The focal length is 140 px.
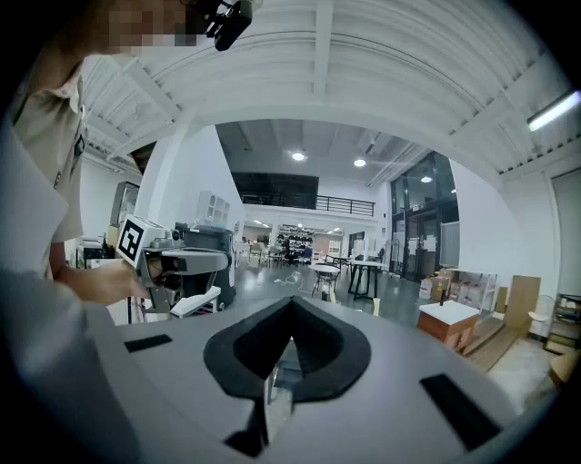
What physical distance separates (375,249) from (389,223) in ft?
4.05

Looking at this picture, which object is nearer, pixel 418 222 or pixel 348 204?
pixel 418 222

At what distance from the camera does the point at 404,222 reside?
12.546 feet

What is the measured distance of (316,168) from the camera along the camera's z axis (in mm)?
5172

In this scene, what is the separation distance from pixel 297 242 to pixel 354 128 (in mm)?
4516

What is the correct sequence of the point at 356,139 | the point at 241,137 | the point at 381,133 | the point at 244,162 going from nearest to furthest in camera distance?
the point at 381,133 → the point at 356,139 → the point at 241,137 → the point at 244,162

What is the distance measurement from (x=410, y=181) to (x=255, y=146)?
233.45 inches

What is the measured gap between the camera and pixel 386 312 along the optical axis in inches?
67.73

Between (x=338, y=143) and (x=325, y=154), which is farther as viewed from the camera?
(x=325, y=154)

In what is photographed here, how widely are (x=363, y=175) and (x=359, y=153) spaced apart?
1162mm

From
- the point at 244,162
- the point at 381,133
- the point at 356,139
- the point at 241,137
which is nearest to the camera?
the point at 381,133

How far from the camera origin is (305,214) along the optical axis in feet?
17.17

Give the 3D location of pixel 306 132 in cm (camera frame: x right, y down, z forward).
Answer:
(53.5, -338.1, 395.6)

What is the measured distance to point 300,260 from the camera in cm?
513.1

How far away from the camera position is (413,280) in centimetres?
313.9

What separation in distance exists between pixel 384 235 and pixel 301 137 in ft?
15.68

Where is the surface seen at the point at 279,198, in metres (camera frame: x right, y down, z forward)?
(-0.474, -1.452, 5.766)

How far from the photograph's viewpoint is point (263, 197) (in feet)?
19.40

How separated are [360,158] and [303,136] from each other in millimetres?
2218

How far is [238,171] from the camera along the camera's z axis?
5329 millimetres

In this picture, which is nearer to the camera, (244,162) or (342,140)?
(342,140)

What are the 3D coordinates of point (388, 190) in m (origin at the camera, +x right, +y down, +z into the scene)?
(3.851, -1.630, 4.508)

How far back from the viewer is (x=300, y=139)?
433.0cm
